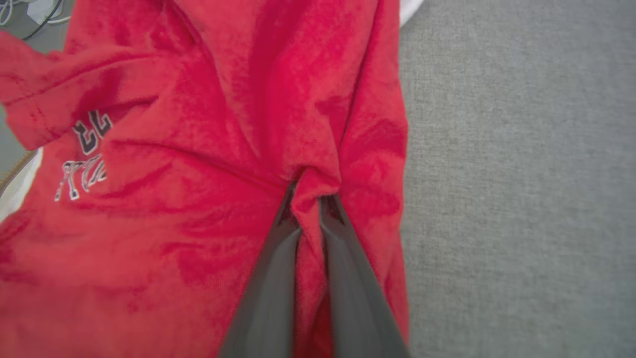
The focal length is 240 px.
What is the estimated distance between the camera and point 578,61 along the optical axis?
0.116 metres

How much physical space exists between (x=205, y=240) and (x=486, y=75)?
0.503 feet

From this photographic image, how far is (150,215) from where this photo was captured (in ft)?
0.344

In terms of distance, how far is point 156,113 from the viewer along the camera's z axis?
106mm

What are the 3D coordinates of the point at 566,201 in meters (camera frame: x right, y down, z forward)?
(0.105, 0.012, 0.097)

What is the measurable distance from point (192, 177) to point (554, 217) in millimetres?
155

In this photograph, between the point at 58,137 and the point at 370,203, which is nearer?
the point at 370,203

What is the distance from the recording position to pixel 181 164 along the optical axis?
0.108 meters

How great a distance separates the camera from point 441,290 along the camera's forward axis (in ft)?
0.309

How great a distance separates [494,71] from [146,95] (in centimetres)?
17.3

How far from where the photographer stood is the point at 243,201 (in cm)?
10.5

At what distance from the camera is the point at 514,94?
11.4 centimetres

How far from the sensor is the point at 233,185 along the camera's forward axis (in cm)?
10.7

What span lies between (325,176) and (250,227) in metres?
0.038

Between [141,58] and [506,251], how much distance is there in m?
0.188

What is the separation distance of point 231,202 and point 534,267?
126 millimetres

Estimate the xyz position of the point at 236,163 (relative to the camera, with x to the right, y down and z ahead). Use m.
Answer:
(-0.035, -0.004, 0.106)

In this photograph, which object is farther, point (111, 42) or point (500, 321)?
point (111, 42)

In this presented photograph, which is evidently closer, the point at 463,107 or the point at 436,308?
the point at 436,308

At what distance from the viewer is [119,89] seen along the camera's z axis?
11.8 centimetres

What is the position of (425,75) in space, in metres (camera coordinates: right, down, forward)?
(0.055, -0.049, 0.123)
